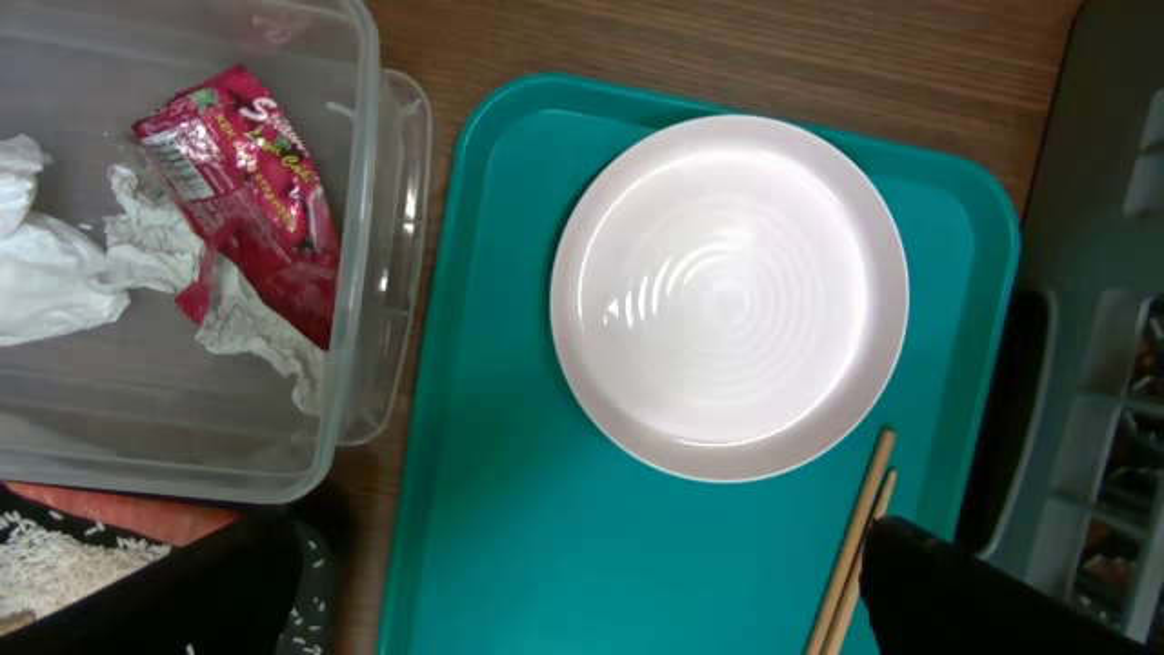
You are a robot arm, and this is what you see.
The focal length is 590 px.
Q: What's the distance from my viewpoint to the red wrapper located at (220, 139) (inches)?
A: around 10.6 inches
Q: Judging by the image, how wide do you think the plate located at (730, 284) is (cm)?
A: around 18.7 centimeters
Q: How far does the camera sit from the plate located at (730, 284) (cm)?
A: around 31.6 centimeters
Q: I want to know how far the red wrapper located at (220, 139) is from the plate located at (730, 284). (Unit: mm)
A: around 258 millimeters
